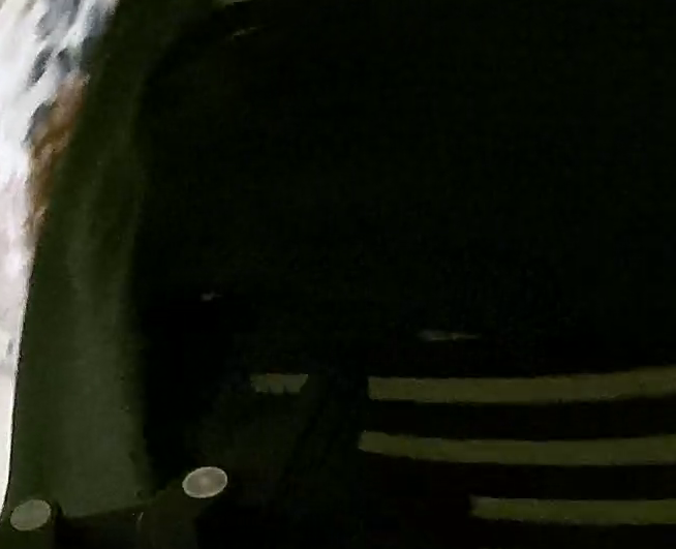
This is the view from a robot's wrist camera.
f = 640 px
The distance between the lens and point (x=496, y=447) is 18.3 cm.
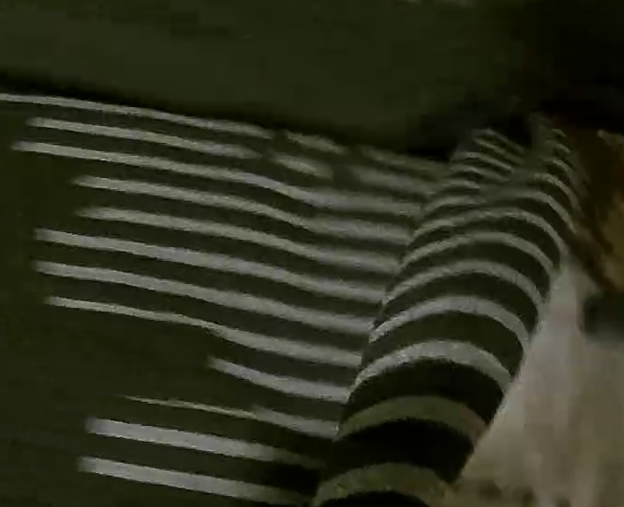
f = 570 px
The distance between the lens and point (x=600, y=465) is 25.4 cm.
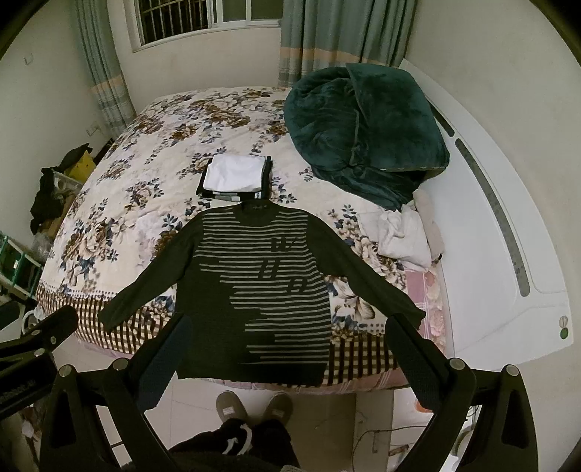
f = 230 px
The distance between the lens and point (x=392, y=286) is 64.1 cm.
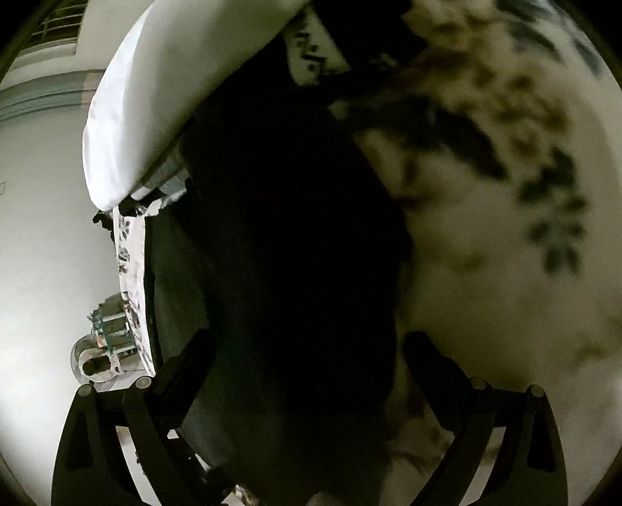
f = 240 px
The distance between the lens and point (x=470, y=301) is 8.5 cm.
